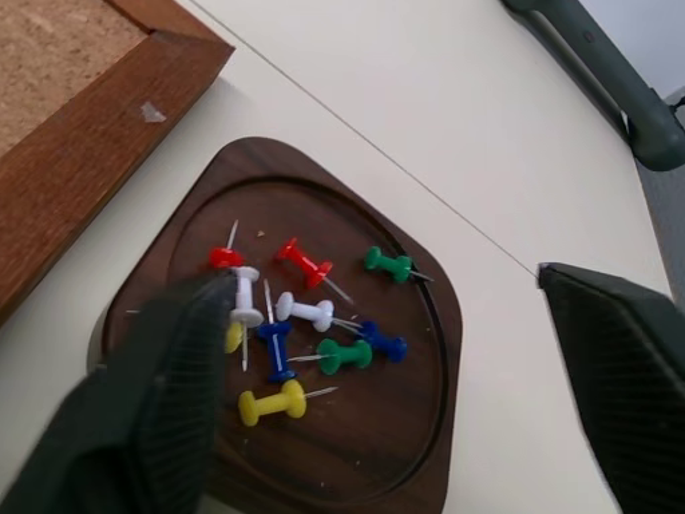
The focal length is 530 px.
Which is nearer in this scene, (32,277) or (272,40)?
(32,277)

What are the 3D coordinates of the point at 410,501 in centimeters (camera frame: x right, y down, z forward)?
(1.7, 6.3, 13.7)

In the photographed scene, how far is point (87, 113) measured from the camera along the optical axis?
11.8cm

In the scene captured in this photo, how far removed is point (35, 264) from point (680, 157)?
0.518 metres

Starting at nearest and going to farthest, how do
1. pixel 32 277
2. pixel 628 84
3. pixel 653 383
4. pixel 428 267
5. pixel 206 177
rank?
1. pixel 653 383
2. pixel 32 277
3. pixel 206 177
4. pixel 428 267
5. pixel 628 84

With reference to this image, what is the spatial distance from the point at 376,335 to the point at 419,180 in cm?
10.1

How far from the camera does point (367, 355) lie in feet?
0.486

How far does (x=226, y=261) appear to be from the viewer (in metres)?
0.130

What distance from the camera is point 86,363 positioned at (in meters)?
0.102

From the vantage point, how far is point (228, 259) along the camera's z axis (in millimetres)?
130

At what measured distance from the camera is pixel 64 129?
0.370 feet

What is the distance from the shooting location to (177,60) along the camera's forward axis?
0.145 m

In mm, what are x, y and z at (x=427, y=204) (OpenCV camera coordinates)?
(37, -23, 228)

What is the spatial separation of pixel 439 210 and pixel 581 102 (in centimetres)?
30.5

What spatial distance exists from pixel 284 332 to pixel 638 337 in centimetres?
8.6

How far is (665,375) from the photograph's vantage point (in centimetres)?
6.5

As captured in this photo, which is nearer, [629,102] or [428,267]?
[428,267]
